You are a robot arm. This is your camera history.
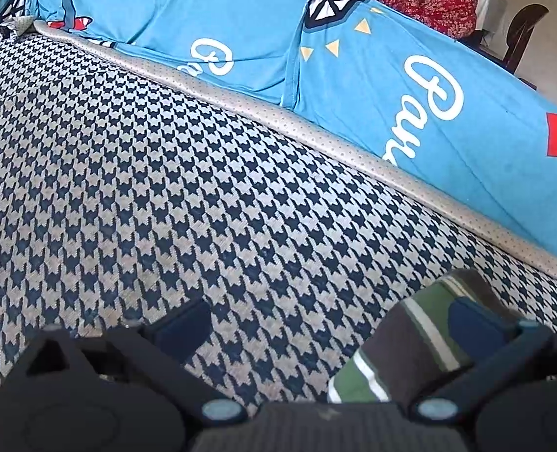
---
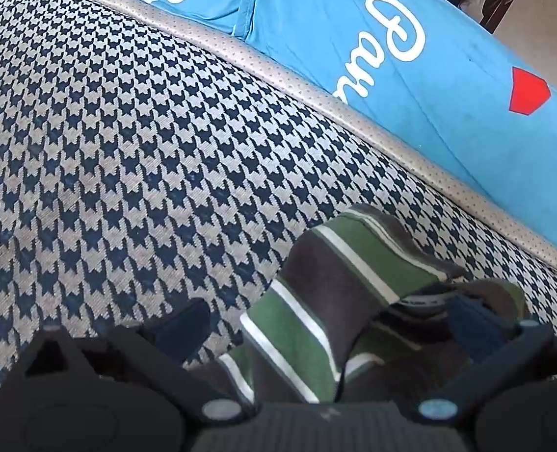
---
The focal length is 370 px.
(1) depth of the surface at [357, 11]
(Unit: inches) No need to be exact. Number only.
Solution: 14
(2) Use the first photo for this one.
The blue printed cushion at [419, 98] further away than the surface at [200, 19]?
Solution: Nope
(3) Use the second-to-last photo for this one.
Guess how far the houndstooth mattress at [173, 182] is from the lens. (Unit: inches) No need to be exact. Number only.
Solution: 13
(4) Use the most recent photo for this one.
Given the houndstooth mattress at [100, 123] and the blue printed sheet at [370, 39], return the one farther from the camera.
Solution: blue printed sheet
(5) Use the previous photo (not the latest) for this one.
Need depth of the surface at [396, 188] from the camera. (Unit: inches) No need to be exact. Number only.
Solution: 16
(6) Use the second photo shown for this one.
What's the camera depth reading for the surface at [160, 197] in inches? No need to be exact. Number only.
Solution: 10
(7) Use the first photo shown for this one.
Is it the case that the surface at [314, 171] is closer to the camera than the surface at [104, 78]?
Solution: Yep
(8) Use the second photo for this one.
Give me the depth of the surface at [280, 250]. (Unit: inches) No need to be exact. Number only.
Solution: 10
